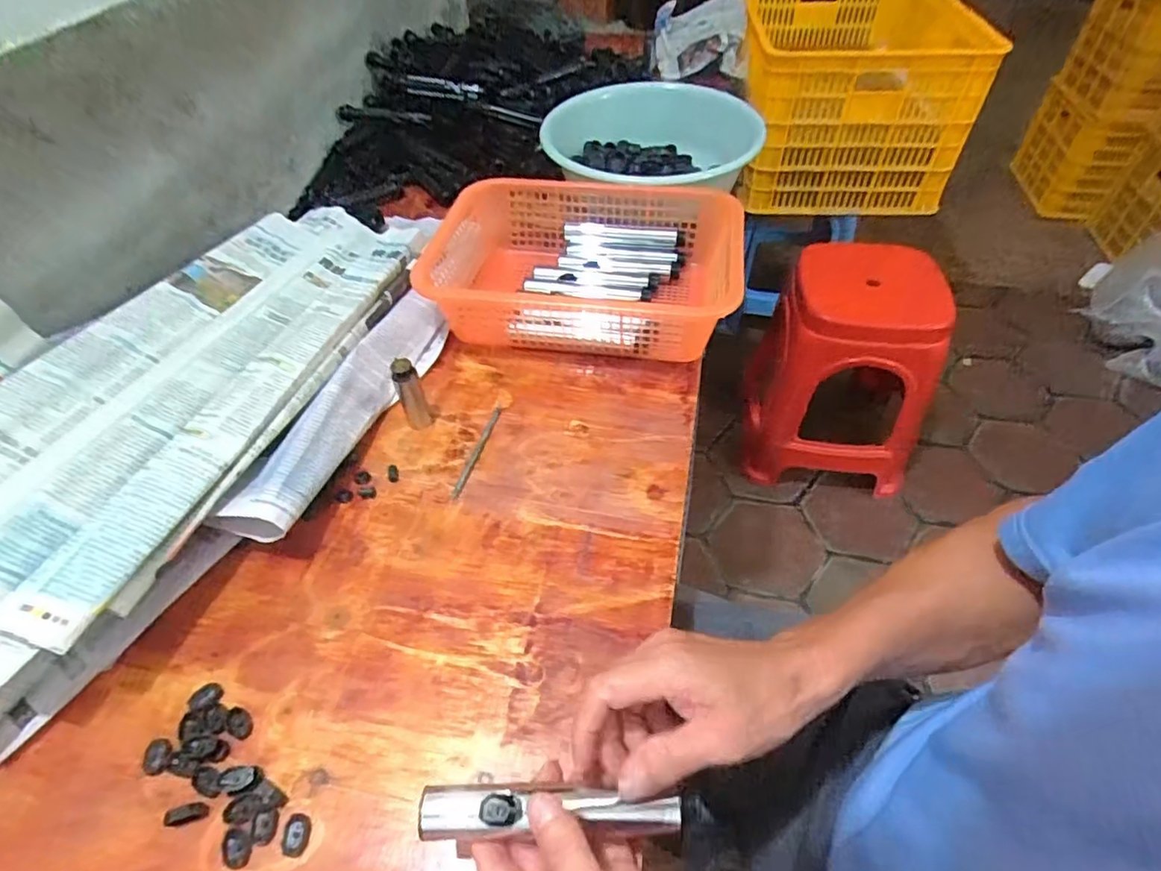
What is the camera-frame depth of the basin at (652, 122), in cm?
85.1
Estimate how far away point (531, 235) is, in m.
0.64
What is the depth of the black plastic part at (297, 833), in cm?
37.3
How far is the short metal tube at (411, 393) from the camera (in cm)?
57.8
